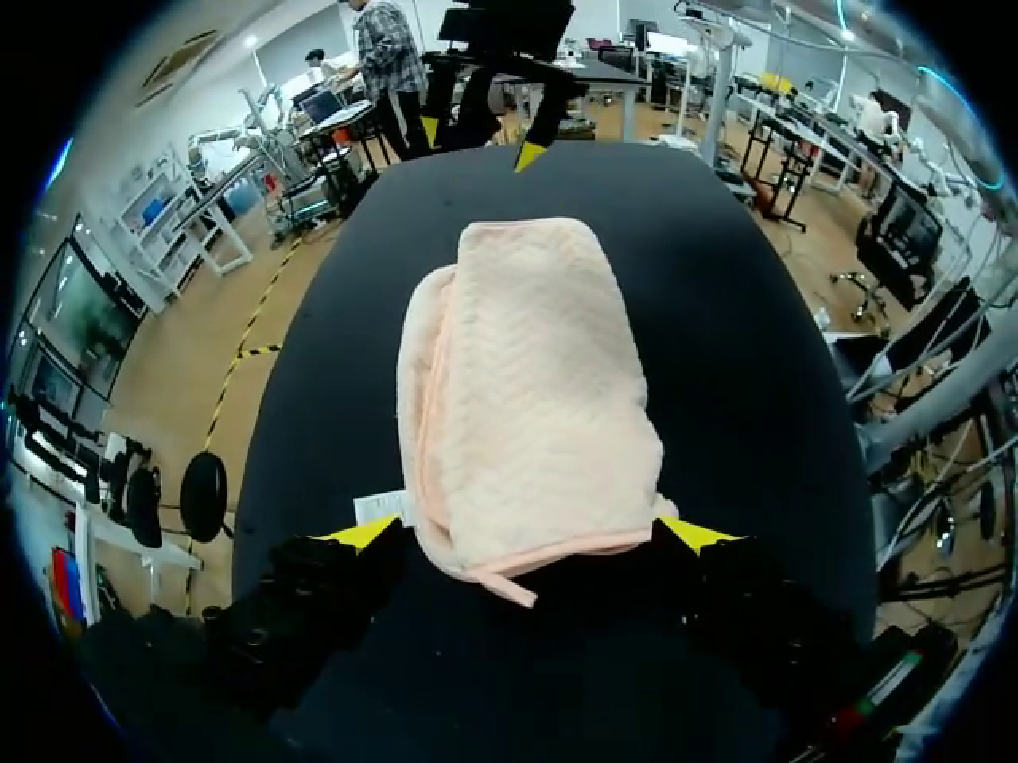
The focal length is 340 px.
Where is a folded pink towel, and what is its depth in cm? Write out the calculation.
Pixel: (533, 399)
Opposite edges: (400, 441), (645, 378)
Size in the image = √((645 - 400)² + (441 - 378)²) = 253 px
Real size ≈ 19.7 cm
Distance = focal length · real size / size in the image = 340 · 19.7 / 253 = 26.5 cm
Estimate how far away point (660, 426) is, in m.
0.258
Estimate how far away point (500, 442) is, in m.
0.228
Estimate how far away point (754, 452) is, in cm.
23.8
